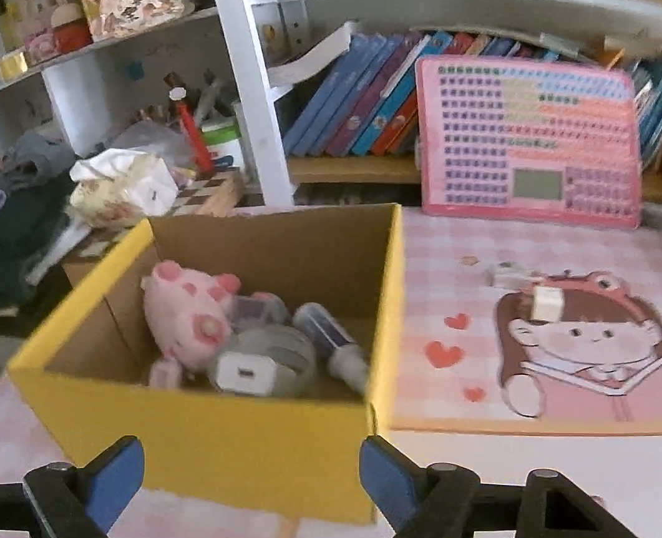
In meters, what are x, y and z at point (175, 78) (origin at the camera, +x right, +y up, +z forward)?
(-0.257, 0.341, 0.739)

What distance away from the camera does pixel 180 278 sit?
40.1cm

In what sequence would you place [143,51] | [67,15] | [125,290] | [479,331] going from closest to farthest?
[125,290]
[479,331]
[67,15]
[143,51]

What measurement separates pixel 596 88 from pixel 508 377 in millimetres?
442

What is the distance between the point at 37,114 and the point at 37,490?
4.160 ft

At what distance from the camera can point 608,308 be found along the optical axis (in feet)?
1.413

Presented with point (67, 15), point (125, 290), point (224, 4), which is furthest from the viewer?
point (67, 15)

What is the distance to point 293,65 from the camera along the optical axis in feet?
2.028

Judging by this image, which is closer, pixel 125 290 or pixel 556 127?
pixel 125 290

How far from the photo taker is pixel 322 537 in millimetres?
265

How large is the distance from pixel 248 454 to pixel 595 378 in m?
0.303

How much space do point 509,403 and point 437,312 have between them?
0.129 metres

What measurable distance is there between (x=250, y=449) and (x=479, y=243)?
0.411m

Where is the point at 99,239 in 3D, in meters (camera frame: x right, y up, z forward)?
(-0.309, 0.046, 0.574)

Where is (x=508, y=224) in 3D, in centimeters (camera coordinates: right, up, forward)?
(23.8, 6.4, 59.0)

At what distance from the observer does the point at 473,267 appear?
1.676ft

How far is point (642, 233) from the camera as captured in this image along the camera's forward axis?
1.811ft

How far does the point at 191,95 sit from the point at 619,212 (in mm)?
704

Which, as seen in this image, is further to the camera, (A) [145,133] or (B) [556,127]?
(A) [145,133]

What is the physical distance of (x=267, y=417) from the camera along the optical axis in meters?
0.219

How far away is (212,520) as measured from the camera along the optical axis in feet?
0.911

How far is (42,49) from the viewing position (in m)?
0.686
